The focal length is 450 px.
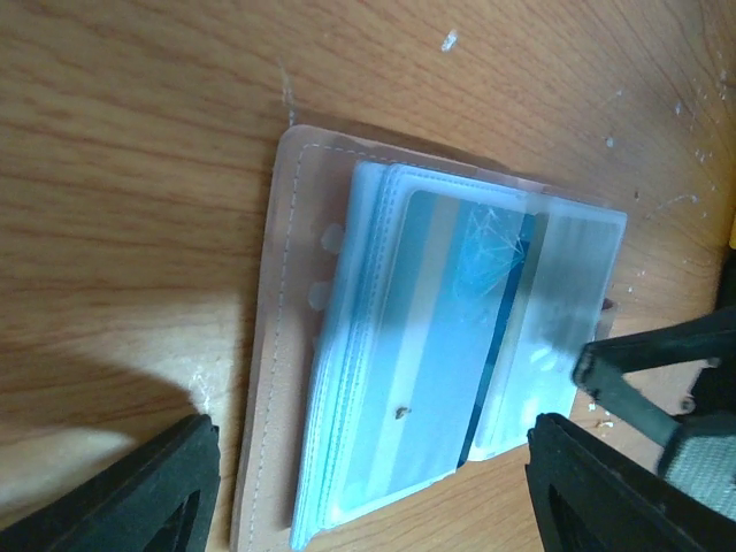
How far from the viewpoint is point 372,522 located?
14.8 cm

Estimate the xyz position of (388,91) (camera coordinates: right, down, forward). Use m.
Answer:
(0.005, -0.042, 0.102)

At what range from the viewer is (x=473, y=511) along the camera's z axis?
19.6cm

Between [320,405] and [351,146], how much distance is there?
5.9 cm

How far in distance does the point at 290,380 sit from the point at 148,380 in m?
0.030

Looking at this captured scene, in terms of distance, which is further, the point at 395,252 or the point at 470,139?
the point at 470,139

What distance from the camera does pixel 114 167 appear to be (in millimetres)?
72

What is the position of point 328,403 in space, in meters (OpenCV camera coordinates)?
(-0.008, 0.029, 0.106)

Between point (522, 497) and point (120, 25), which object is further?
point (522, 497)

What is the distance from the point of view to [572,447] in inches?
2.95

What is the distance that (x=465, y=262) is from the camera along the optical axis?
0.120 m

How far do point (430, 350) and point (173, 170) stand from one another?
3.06 inches

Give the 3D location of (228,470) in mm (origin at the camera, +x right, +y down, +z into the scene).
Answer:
(-32, 45, 104)

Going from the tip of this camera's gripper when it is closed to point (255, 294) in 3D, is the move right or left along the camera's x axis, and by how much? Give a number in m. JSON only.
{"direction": "left", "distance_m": 0.024}

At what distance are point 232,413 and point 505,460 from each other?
148mm

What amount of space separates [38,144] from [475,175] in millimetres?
104

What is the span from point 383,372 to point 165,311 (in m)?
0.054

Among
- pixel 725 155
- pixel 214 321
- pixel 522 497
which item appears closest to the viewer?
pixel 214 321

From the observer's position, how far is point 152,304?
0.269 ft

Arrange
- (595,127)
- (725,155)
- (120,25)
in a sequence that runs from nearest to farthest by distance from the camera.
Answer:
1. (120,25)
2. (595,127)
3. (725,155)

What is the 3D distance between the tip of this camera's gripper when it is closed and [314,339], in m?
0.025

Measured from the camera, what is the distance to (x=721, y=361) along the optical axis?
6.49 inches

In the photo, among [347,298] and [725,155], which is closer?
[347,298]

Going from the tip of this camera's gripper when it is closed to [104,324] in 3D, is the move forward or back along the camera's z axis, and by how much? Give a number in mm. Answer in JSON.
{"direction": "back", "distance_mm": 18}

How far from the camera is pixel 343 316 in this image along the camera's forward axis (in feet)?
0.330

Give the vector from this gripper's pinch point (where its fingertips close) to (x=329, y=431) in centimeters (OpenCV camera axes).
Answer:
(-1.0, 0.2, 1.3)

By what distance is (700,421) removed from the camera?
0.107m
